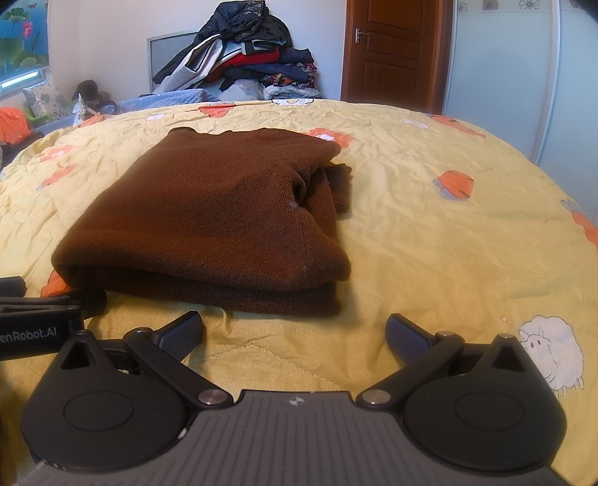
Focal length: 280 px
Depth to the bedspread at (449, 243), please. 209 mm
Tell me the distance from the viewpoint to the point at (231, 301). 153 mm
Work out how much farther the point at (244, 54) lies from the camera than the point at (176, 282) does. 1451 mm
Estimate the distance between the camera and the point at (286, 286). 143 mm
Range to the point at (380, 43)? 1980 mm
